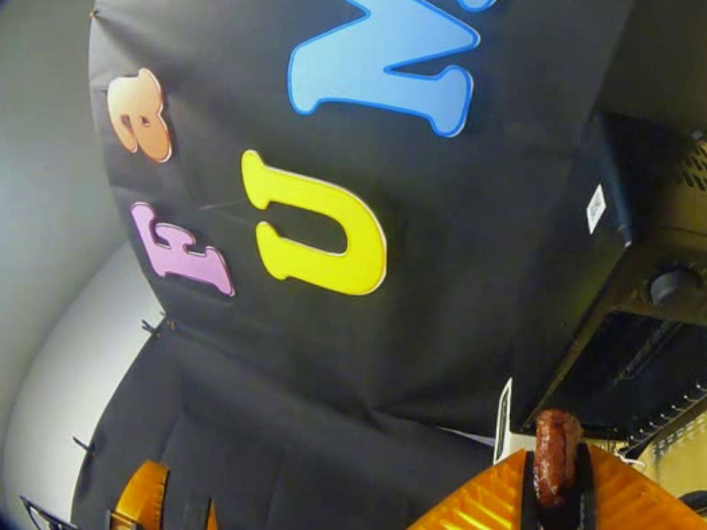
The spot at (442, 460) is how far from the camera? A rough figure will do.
Approximately 102 cm.
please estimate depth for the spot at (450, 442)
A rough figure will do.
The camera is 102 cm from the spot at (450, 442).
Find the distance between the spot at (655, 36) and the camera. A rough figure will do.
About 33 cm from the camera.
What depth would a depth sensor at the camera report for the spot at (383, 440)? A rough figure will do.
It's 109 cm away.
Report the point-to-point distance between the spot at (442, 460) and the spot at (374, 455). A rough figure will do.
Looks like 22 cm.
